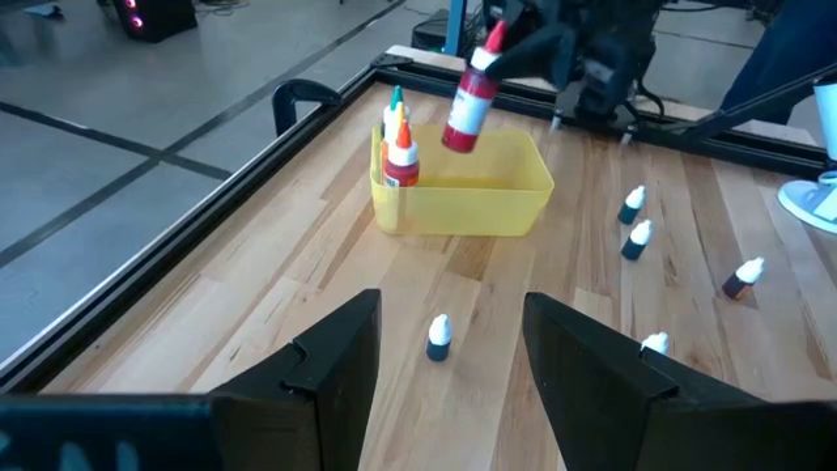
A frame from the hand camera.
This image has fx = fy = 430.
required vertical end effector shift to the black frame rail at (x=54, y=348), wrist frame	down by 12.7 centimetres
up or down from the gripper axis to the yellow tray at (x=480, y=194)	down
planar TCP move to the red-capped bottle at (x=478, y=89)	right by 3.9 centimetres; up by 5.3 centimetres
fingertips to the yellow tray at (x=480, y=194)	32.2 centimetres
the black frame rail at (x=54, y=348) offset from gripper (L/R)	left by 28.5 centimetres
